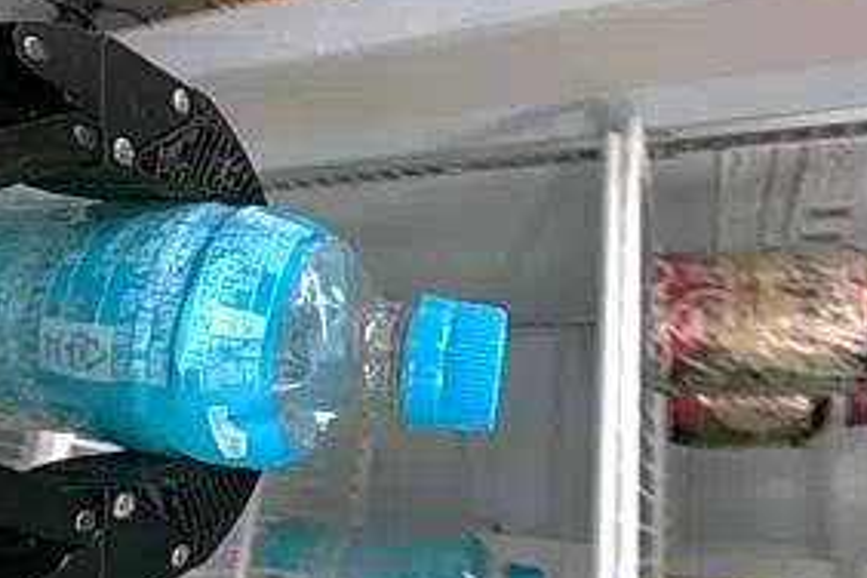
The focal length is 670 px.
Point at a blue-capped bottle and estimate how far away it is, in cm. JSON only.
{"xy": [176, 330], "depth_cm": 13.5}
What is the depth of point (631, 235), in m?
0.268
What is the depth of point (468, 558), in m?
0.428
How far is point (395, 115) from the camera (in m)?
0.325
